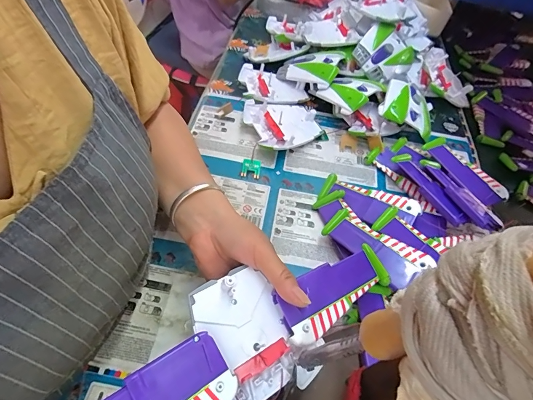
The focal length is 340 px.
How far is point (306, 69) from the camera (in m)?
0.544
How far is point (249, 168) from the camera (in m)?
0.467
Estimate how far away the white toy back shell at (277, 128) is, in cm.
51.2
